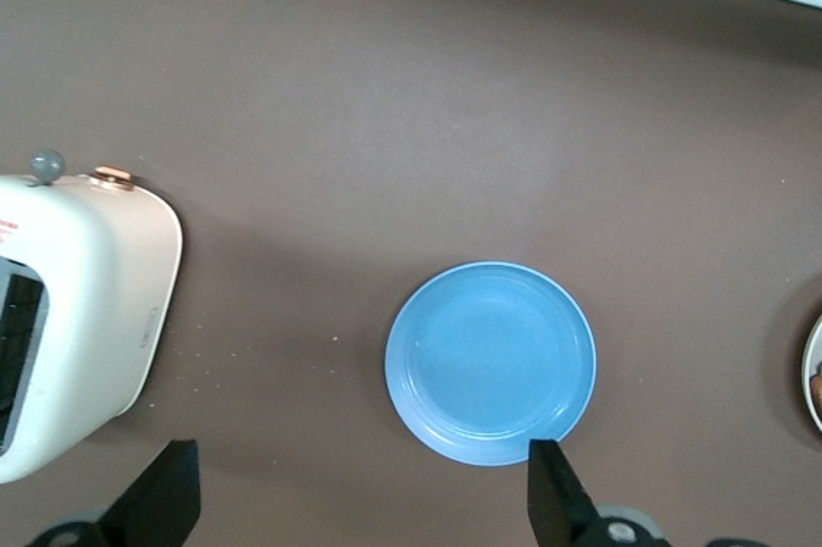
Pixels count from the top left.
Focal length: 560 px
Where would you grab the toaster, its left or right side, to pull it in toward the middle of the image? -> Right
Sweeping sideways from the photo's centre, which direction gets you to the edge without ever passing the toaster, left or right? -> Right
